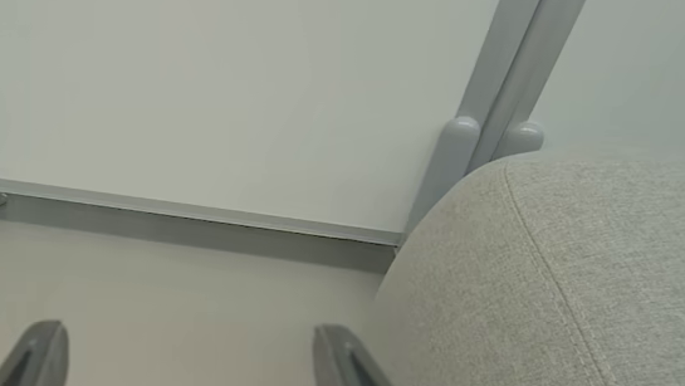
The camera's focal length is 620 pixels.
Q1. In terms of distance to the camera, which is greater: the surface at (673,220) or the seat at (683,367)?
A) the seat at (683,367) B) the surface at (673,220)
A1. B

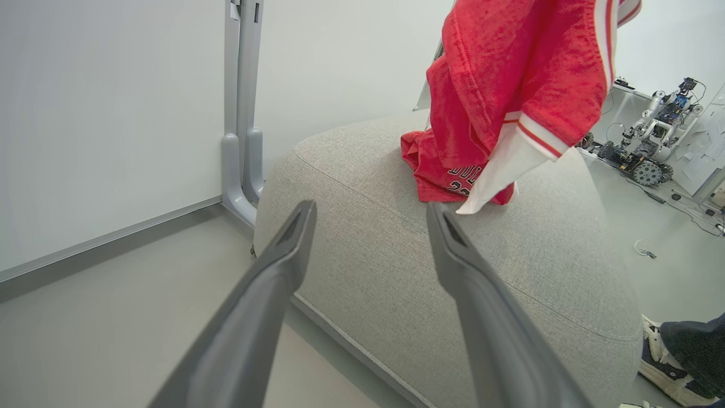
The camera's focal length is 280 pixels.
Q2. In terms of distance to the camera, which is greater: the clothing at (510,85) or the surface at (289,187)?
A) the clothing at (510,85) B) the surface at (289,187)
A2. B

